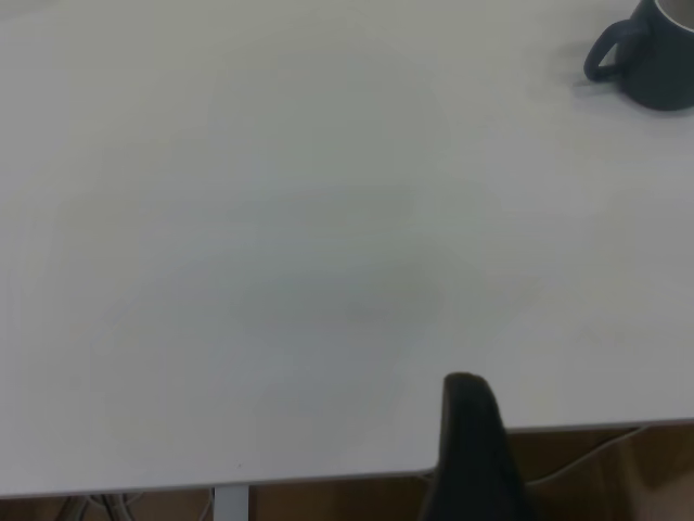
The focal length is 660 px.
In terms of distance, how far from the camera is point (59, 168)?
1.802 feet

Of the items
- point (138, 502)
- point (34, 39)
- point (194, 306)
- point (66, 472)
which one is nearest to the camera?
point (66, 472)

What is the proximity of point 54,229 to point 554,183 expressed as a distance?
1.309 ft

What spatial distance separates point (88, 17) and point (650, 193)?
0.514m

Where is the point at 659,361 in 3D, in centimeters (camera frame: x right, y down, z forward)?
(21.7, 6.7, 47.7)

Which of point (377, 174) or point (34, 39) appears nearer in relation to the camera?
point (377, 174)

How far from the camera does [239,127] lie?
56.4cm

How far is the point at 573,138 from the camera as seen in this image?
21.95 inches

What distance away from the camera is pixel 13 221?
52.9cm

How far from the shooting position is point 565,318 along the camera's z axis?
1.614 feet

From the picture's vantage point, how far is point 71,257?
0.516 m

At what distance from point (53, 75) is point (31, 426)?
307 millimetres

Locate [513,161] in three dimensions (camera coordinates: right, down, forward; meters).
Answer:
(0.131, -0.088, 0.549)

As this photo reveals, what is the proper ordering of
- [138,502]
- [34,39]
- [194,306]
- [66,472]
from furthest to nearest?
[138,502] > [34,39] > [194,306] > [66,472]

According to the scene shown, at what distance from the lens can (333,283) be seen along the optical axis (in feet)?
1.658

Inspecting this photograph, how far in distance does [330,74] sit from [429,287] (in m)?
0.218

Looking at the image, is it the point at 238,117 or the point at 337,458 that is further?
the point at 238,117

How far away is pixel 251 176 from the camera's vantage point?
21.45 inches

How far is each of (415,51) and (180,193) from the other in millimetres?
244

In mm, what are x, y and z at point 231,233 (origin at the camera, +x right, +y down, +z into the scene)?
(-97, -27, 523)

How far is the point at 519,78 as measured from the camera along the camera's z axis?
1.915ft

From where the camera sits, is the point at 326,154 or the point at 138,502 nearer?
the point at 326,154

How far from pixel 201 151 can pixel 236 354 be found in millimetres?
180
